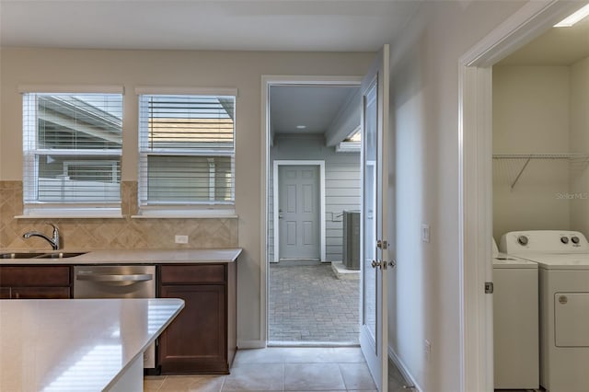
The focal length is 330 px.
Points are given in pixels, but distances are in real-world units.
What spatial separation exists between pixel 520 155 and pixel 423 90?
1.12 meters

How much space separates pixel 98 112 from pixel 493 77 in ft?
11.6

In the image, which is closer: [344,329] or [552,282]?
[552,282]

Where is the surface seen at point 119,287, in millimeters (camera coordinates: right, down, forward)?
(-1332, 696, 2502)

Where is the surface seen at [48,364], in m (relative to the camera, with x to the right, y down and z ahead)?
(-0.68, 0.47, 0.91)

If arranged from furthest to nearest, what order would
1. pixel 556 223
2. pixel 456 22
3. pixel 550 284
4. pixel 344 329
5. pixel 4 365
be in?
pixel 344 329, pixel 556 223, pixel 550 284, pixel 456 22, pixel 4 365

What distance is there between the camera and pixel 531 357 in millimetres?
2227

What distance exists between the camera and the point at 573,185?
8.64 ft

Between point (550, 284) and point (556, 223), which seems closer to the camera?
point (550, 284)

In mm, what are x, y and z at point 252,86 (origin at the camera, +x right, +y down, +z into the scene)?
(-392, -1020, 3082)

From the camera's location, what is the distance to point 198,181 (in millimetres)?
3154

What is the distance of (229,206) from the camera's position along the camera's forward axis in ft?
10.3

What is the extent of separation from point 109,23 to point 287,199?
16.8 ft

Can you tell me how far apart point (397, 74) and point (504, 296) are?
185 centimetres

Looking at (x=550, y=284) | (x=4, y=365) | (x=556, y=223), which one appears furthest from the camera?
(x=556, y=223)

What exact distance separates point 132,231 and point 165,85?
4.58 ft

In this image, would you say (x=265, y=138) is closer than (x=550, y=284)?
No

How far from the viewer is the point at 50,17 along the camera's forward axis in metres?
2.50

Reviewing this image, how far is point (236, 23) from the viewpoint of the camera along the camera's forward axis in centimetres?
258

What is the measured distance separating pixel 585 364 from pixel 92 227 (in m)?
3.98

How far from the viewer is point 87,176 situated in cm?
312

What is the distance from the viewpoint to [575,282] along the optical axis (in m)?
2.17

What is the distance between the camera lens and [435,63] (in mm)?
2020
